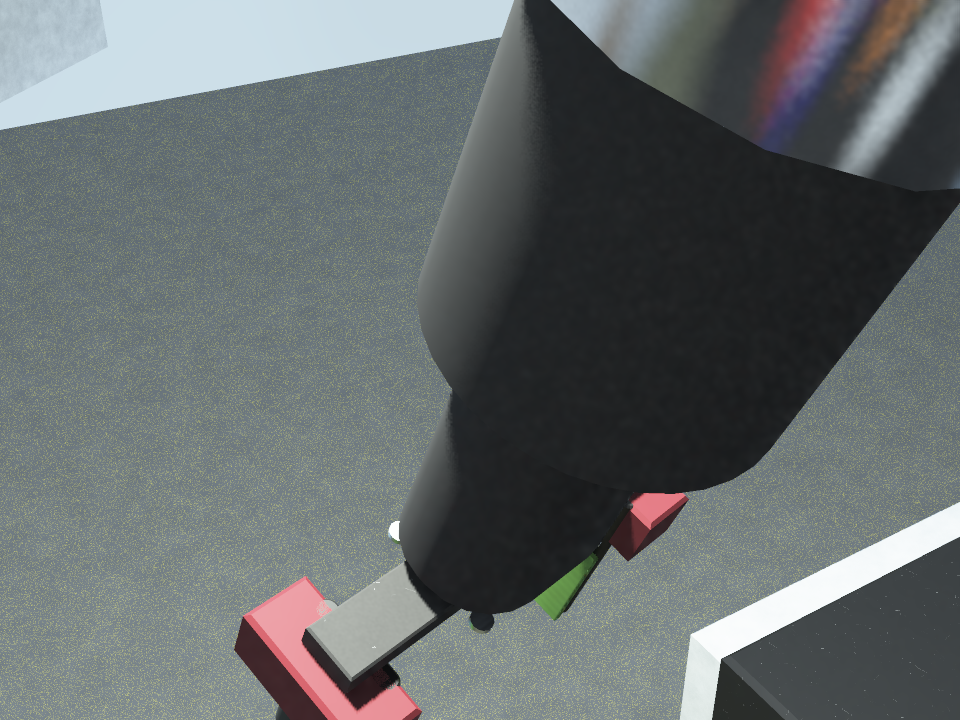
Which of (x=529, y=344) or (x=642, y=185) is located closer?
(x=642, y=185)

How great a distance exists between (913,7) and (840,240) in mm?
35

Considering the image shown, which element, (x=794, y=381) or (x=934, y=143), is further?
(x=794, y=381)

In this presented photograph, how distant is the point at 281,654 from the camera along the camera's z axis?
217mm

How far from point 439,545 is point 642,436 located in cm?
6.3

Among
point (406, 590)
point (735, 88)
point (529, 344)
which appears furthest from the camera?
point (406, 590)

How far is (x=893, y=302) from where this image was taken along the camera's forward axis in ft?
9.042

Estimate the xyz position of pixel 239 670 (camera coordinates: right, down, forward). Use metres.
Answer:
(-0.371, 0.479, 1.786)

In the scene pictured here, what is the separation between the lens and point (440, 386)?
8.059 ft

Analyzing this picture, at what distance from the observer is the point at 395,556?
2.005 meters

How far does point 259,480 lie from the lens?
86.07 inches

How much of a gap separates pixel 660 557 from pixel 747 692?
1.289 meters

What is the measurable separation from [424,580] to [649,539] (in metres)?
0.071

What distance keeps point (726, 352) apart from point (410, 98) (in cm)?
393.7

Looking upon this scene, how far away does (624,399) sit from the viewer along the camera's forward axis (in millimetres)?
160

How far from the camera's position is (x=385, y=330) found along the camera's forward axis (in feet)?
8.708

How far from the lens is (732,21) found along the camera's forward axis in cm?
11.5

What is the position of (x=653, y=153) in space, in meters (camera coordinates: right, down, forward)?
(0.020, -0.024, 0.134)

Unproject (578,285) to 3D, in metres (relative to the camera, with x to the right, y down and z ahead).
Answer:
(0.013, -0.010, 0.150)

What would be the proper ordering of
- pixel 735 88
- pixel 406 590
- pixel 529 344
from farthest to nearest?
pixel 406 590
pixel 529 344
pixel 735 88

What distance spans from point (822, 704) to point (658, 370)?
0.617m

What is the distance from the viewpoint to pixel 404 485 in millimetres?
2172

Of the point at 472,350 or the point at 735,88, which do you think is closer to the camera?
the point at 735,88
